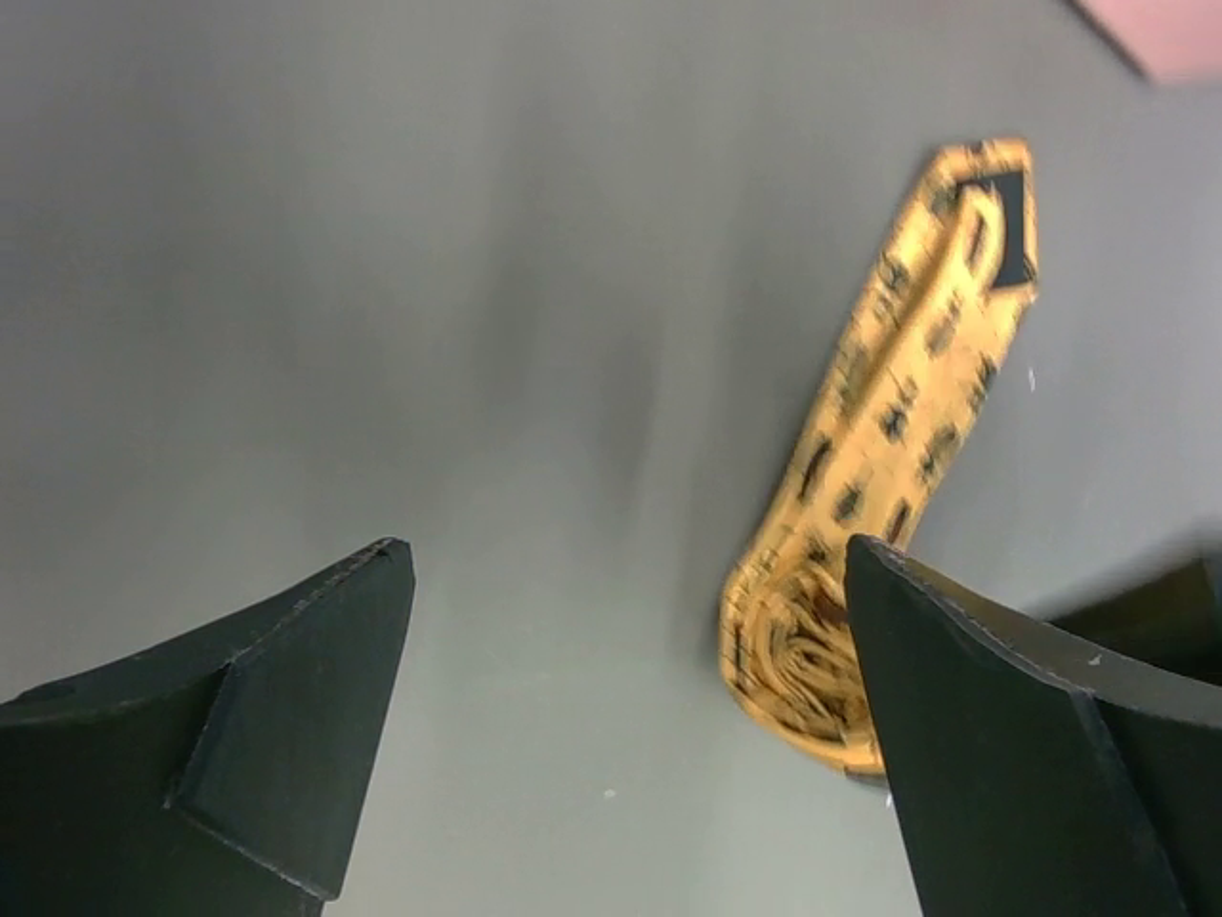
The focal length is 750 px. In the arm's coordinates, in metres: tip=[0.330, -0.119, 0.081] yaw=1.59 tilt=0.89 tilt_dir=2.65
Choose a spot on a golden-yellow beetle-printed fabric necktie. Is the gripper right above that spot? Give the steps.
Golden-yellow beetle-printed fabric necktie: pixel (948, 295)
Going straight down, the gripper lands at: (501, 502)
Gap right in the picture ≈ 0.169 m
Gap up in the picture ≈ 0.063 m
Picture right, in the arm's axes = (cos(yaw), sin(yaw)) = (cos(1.59), sin(1.59)) = (-0.019, 1.000)
Picture up, in the arm's axes = (-sin(yaw), cos(yaw)) = (-1.000, -0.019)
Move = gap right × picture right + gap up × picture up = 0.169 × (-0.019, 1.000) + 0.063 × (-1.000, -0.019) = (-0.066, 0.168) m
New position = tip + move = (0.330, -0.119) + (-0.066, 0.168) = (0.264, 0.049) m
Length of the move = √((-0.066)² + 0.168²) = 0.180 m
Lined up (within 0.02 m)? 0.180 ≥ 0.02, so no
